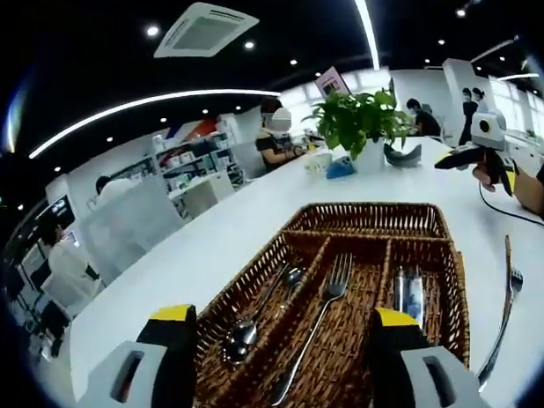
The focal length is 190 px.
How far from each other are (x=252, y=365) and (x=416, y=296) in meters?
0.18

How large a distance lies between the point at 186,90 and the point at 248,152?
2.66 meters

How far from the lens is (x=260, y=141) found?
55.71 inches

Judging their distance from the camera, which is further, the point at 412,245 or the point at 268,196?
the point at 268,196

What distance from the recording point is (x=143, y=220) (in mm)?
645

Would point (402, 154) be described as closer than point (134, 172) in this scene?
Yes

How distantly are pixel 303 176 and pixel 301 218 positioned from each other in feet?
1.67

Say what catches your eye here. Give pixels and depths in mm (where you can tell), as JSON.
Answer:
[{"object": "white bench", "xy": [231, 228], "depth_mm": 516}, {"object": "wooden chopstick", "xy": [508, 270]}, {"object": "wicker tray", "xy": [363, 221], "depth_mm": 297}, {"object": "potted plant", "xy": [358, 122], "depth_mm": 503}]

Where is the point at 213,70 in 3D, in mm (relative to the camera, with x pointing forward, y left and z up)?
(2631, 1107, 2465)

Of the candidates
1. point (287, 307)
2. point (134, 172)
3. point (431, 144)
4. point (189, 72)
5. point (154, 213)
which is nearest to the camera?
point (287, 307)

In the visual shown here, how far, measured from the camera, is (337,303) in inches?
7.06

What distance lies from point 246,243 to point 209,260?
0.09 meters

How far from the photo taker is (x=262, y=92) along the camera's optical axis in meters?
4.43

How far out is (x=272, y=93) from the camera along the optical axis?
469.3 cm

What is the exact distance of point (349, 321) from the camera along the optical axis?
15.2cm

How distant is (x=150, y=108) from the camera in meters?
2.88

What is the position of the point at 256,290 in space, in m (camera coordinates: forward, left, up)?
(0.236, 0.023, -0.118)

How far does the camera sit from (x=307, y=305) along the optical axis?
0.612 feet
